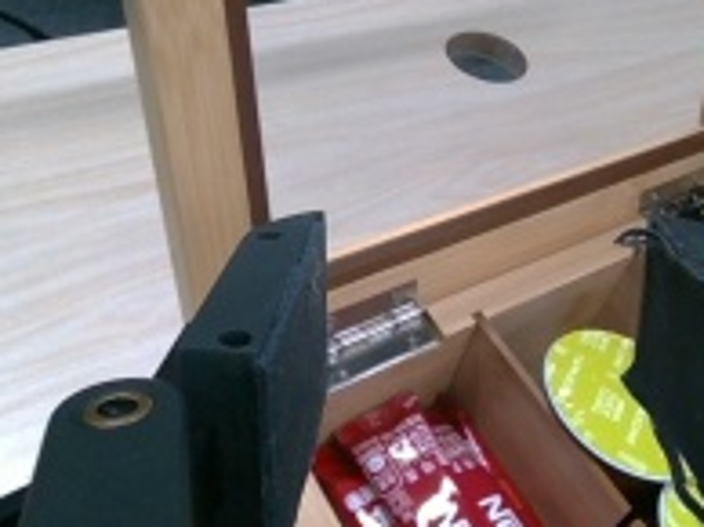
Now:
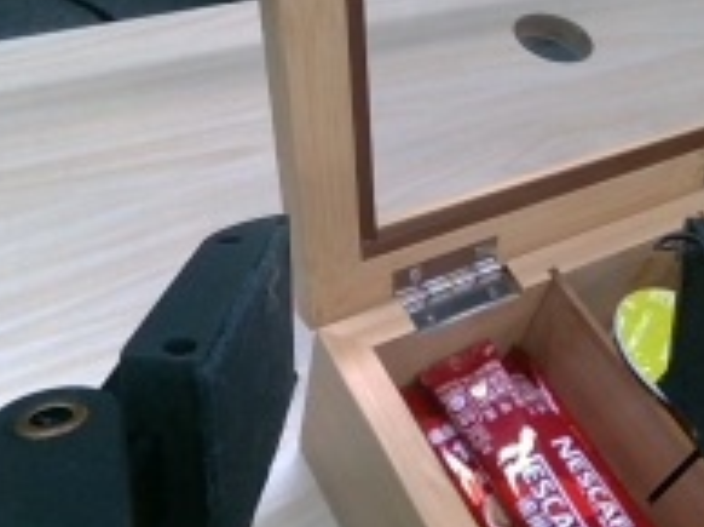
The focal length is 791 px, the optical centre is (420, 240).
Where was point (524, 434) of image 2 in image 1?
[448, 496]
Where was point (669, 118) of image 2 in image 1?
[599, 145]
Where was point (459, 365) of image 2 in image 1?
[378, 420]
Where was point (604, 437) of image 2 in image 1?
[536, 493]
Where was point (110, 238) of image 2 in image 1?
[4, 283]
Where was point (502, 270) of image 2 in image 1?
[422, 316]
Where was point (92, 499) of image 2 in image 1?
on the gripper
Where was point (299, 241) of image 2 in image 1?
[190, 297]
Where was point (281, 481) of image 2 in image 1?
out of view
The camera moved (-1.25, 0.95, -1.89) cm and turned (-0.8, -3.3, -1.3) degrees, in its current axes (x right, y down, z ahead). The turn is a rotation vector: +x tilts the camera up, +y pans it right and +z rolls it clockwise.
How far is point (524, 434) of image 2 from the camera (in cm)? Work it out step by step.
In image 1: (448, 496)
Lens distortion: small
With the camera's turn undone = (448, 496) rotated by (0.8, 3.3, 1.3) degrees = (488, 486)
Shift in y = 486 - 434 = 52 px
Pixels from centre = 486 - 240 = 246 px
Depth = (focal length * move down - pixels from centre * move ahead) / shift = (791 * 0.95 - 246 * (-1.89)) / 52 = (751.45 - (-464.94)) / 52 = 1216.39 / 52 = 23.4 cm
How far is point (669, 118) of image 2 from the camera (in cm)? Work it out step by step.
In image 1: (599, 145)
Lens distortion: small
With the camera's turn undone = (599, 145) rotated by (0.8, 3.3, 1.3) degrees = (650, 137)
Shift in x = 650 - 669 = -19 px
Pixels from centre = 650 - 420 = 230 px
Depth = (focal length * move right - pixels from centre * move ahead) / shift = (791 * (-1.25) - 230 * (-1.89)) / (-19) = (-988.75 - (-434.7)) / (-19) = -554.05 / (-19) = 29.2 cm
